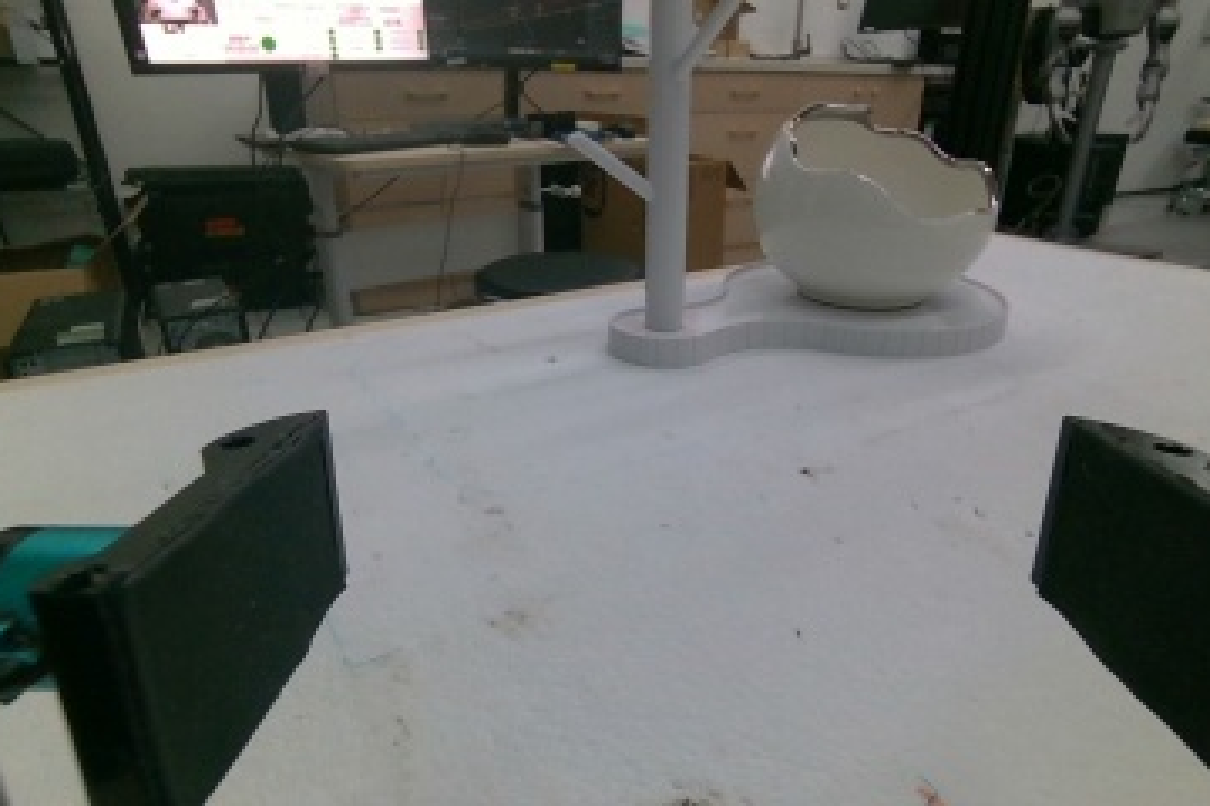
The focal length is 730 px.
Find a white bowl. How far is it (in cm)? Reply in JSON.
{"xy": [875, 209], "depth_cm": 37.0}
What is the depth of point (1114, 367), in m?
0.374
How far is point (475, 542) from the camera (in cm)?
22.9
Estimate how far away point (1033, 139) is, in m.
3.244
